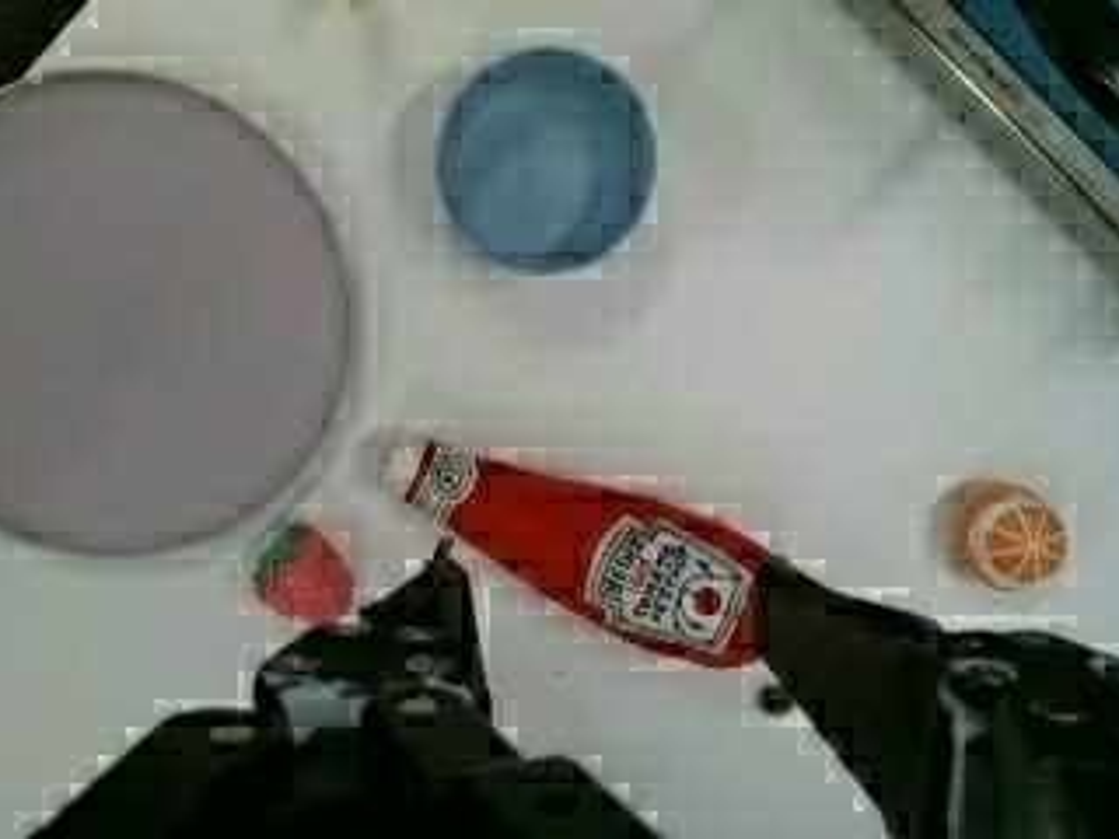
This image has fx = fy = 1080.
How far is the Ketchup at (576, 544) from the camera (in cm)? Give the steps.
Real size ~ 5.9 cm
Edge pixels: (557, 598), (597, 486)
Size in pixels = sqrt((597 - 557)**2 + (598 - 486)**2) = 119 px
Depth = focal length * real size / size in pixels = 1080 * 5.9 / 119 = 53.5 cm
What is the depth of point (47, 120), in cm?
53.8
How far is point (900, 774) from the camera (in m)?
0.14
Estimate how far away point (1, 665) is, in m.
0.58
